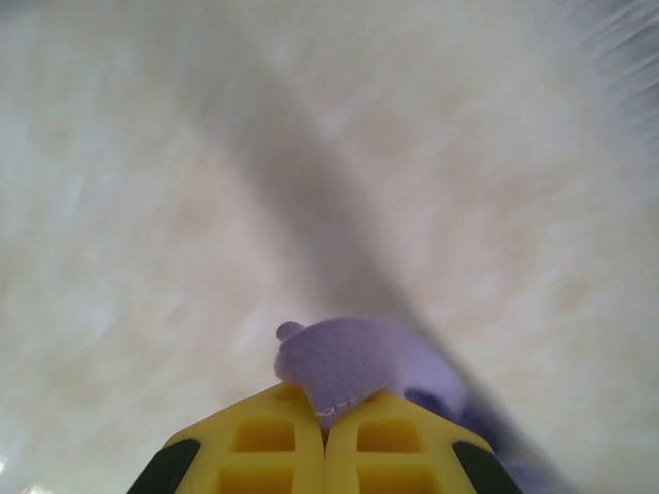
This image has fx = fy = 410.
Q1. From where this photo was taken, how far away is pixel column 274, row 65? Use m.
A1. Somewhere near 0.318 m.

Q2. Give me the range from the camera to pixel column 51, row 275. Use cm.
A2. About 24.1 cm from the camera.

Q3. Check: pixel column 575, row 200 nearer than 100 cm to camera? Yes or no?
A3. yes

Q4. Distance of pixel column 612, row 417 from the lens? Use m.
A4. 0.457 m from the camera.

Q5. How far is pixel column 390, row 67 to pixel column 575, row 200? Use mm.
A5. 272 mm

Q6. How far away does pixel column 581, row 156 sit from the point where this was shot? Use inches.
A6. It's about 18.8 in away.

